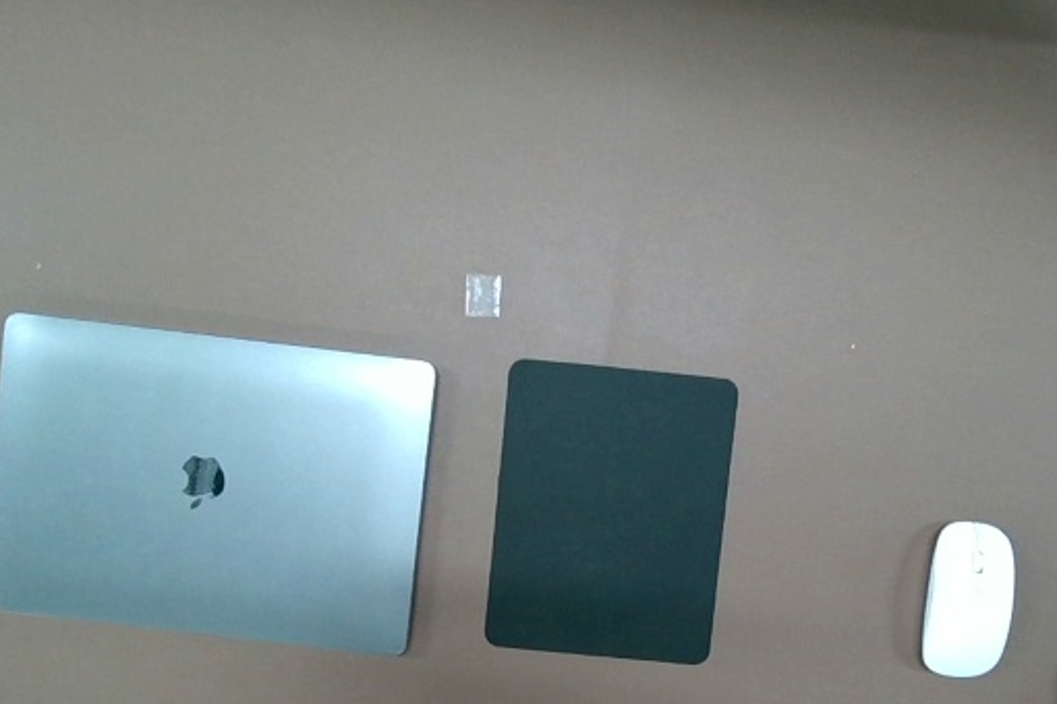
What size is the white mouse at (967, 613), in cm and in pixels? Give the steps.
True size ≈ 11.1 cm
Endpoints: (960, 675), (979, 523)
Size in the image = √((979 - 960)² + (675 - 523)²) = 153 px
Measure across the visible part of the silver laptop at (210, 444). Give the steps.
True size ≈ 20.9 cm
Endpoints: (189, 629), (223, 337)
Size in the image = √((223 - 189)² + (629 - 337)²) = 294 px
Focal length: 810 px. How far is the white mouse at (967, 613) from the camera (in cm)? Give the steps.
Depth = focal length · true size / size in the image = 810 · 11.1 / 153 = 58.8 cm
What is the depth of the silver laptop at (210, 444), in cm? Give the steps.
Depth = focal length · true size / size in the image = 810 · 20.9 / 294 = 57.6 cm
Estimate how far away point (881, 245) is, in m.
0.567
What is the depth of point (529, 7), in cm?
55.4
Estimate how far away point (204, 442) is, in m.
0.561
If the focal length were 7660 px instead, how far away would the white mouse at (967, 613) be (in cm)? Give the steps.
Depth = focal length · true size / size in the image = 7660 · 11.1 / 153 = 555.7 cm
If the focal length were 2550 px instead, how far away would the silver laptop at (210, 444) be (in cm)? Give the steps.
Depth = focal length · true size / size in the image = 2550 · 20.9 / 294 = 181.3 cm
